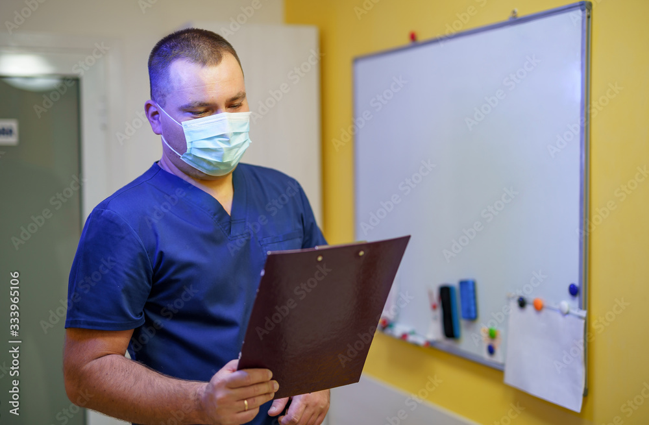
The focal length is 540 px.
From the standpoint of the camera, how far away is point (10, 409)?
1.86 meters

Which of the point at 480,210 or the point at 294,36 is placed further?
the point at 294,36

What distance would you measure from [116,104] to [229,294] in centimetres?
155

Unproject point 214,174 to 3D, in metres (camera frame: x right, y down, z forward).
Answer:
(-0.23, -0.08, 1.15)

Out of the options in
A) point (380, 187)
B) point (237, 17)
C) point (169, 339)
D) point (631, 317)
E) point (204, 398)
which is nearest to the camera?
point (204, 398)

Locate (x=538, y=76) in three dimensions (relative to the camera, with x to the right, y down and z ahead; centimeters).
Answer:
(61, -39, 154)

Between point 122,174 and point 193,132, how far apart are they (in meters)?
1.35

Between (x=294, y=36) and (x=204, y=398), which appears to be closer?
(x=204, y=398)

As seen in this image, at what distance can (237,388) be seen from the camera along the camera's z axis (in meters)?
0.85

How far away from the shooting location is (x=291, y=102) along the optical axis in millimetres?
2318

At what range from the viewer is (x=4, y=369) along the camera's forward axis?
1.80 meters

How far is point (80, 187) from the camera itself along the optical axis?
7.39 ft

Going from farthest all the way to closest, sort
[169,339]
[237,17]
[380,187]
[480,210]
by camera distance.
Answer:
[237,17] → [380,187] → [480,210] → [169,339]

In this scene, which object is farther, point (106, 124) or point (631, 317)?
point (106, 124)

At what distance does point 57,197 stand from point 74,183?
9 centimetres

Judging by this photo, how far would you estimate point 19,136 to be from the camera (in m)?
2.15

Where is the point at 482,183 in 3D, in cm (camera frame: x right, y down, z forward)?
(51, -9, 174)

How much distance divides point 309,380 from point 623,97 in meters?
1.05

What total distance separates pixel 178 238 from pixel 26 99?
152 centimetres

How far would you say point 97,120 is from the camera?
2277 millimetres

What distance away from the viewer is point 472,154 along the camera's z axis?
176 centimetres

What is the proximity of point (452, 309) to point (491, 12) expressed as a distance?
38.2 inches

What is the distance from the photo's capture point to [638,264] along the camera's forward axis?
1.35 meters
